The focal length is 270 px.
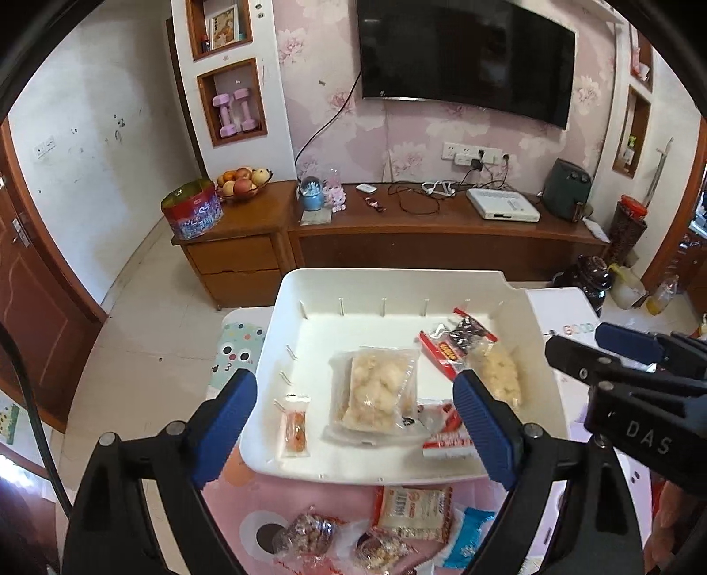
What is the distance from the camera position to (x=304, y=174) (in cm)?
127.8

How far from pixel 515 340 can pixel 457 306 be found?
9.7 cm

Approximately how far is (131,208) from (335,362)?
2.262m

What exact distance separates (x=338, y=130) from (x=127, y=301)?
1.722 metres

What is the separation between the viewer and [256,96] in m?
0.869

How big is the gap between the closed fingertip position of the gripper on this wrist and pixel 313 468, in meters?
0.201

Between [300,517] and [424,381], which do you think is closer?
[300,517]

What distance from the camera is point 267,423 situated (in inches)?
10.06

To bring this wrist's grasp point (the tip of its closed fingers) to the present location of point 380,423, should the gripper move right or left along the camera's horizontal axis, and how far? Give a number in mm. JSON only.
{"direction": "right", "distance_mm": 27}

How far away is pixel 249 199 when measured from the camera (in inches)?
41.95

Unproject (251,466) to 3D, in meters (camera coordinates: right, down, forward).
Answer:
(-0.086, 0.143, 0.191)

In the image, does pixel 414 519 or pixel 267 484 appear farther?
pixel 267 484

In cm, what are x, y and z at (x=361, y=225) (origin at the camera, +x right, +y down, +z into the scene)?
(4.0, -30.1, 106.9)

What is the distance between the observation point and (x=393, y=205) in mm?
1153

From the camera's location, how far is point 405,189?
4.101 ft

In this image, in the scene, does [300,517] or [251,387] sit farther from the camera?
[300,517]

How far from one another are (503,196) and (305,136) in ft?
3.320

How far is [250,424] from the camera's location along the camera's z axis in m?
0.221

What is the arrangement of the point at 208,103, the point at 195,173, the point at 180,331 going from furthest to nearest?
the point at 195,173, the point at 180,331, the point at 208,103

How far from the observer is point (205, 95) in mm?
819

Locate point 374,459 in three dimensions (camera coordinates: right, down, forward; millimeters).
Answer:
(25, 174, 262)

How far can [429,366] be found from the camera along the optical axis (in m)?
0.335

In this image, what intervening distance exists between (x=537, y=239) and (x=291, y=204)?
3.737ft

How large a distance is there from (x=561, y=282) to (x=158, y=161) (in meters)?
3.127

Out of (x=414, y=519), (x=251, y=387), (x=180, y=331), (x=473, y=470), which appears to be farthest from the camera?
(x=180, y=331)

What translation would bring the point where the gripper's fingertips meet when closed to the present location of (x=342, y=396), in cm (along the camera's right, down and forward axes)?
(-1.0, 6.9, 15.0)

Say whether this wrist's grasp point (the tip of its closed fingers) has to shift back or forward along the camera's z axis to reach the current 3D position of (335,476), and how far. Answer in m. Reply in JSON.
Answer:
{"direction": "forward", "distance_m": 0.120}
